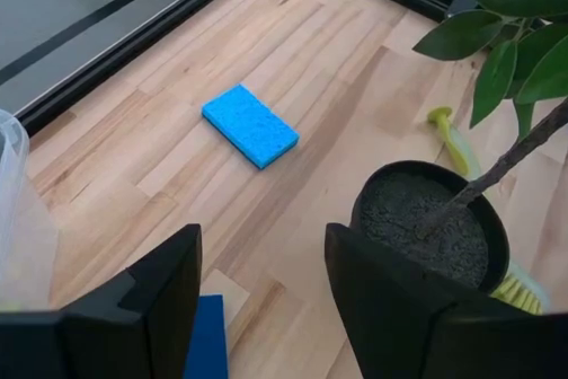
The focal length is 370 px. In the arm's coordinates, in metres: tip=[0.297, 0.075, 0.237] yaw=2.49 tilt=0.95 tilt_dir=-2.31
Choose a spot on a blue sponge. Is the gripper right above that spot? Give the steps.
Blue sponge: pixel (258, 132)
Spot straight below the gripper: (212, 360)
Offset right in the image ≈ 0.044 m
Offset up in the image ≈ 0.235 m
Image right, in the arm's axes = (cos(yaw), sin(yaw)) = (cos(2.49), sin(2.49)) = (-0.795, 0.606)
Image up, in the arm's axes = (-sin(yaw), cos(yaw)) = (-0.606, -0.795)
Move = offset right × image right + offset up × image up = 0.044 × (-0.795, 0.606) + 0.235 × (-0.606, -0.795) = (-0.177, -0.160) m
New position = tip + move = (0.297, 0.075) + (-0.177, -0.160) = (0.120, -0.085) m
Length of the move = √((-0.177)² + (-0.160)²) = 0.239 m
Lined up (within 0.02 m)? 0.239 ≥ 0.02, so no
